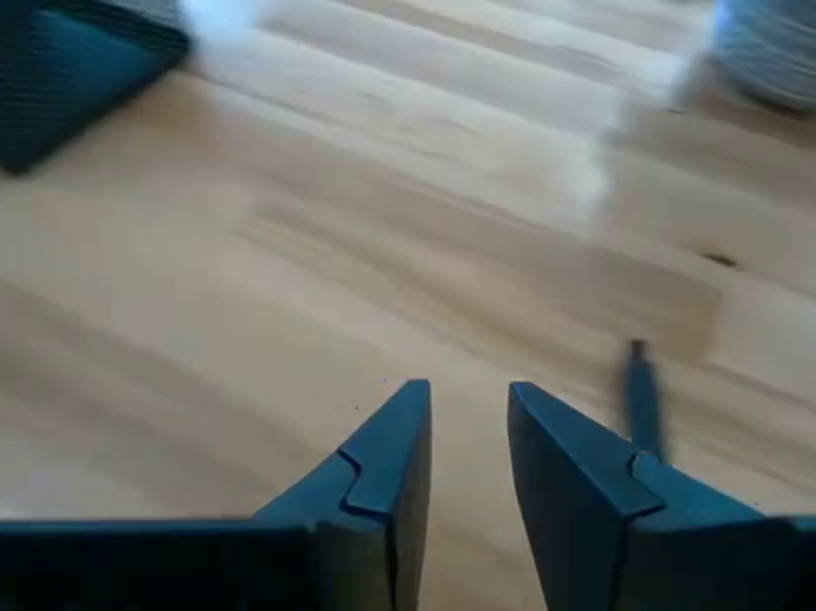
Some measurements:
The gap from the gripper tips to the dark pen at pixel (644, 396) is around 95 mm.
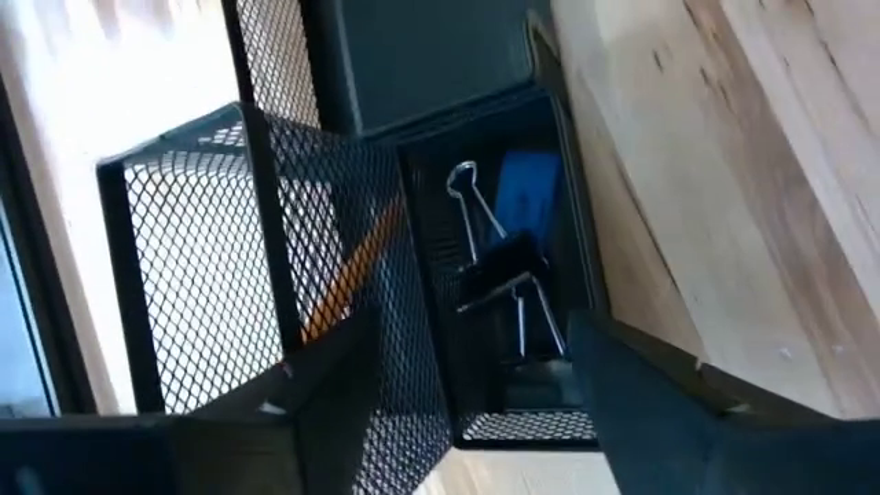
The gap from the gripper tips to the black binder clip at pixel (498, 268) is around 57 mm.
